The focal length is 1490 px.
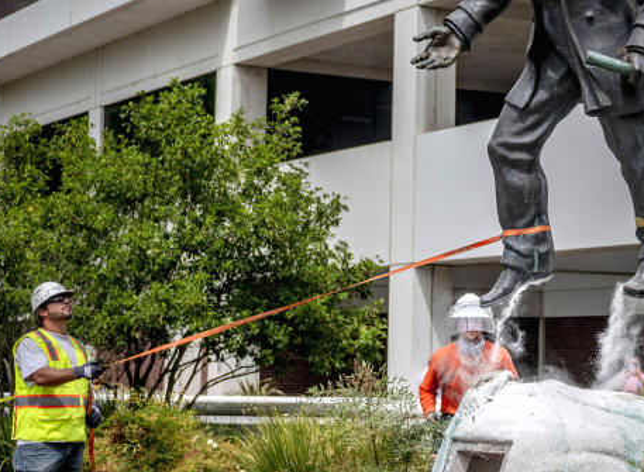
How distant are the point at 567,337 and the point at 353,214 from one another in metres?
5.58

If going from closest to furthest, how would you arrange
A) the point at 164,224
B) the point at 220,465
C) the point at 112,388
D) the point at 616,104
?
the point at 616,104 < the point at 220,465 < the point at 112,388 < the point at 164,224

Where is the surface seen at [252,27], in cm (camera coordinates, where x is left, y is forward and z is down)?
(114, 2501, -347)

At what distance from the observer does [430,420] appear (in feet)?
33.2

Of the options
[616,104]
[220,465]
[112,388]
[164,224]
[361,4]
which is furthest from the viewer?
[361,4]

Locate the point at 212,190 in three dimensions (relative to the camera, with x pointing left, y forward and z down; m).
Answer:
(1.29, 17.80, -0.53)

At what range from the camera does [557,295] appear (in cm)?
2598

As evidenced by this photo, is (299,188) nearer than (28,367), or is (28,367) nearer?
(28,367)

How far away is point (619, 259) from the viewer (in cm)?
2203

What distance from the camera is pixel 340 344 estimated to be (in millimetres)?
17635

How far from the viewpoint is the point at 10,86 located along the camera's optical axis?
34.4 meters

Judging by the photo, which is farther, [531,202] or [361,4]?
[361,4]

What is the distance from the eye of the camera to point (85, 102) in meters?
30.6

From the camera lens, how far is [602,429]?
7732 mm

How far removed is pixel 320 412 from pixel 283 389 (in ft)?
48.0

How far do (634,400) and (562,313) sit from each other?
18.2 meters

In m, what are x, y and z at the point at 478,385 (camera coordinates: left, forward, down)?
(-0.90, 8.53, 0.86)

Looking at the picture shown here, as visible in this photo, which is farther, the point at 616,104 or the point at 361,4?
the point at 361,4

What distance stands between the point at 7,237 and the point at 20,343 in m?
8.42

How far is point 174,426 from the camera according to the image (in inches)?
526

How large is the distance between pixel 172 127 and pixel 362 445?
8511mm

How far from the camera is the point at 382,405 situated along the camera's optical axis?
1066 centimetres

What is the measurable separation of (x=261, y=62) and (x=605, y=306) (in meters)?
7.14
